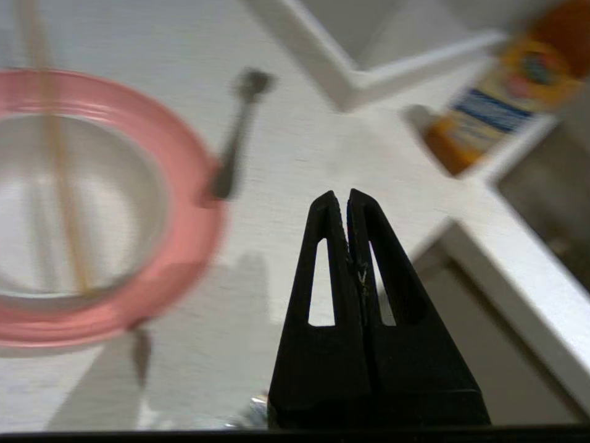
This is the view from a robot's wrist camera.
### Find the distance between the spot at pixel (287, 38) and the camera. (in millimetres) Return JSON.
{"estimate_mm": 441}

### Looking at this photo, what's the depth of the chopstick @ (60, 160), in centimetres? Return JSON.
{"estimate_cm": 26}

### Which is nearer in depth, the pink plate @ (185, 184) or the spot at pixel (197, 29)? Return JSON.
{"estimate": "pink plate @ (185, 184)"}

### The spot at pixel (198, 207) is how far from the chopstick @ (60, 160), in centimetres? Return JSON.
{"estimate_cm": 9}

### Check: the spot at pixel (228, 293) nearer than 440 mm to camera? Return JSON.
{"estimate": true}

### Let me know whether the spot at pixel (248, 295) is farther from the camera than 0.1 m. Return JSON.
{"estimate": true}

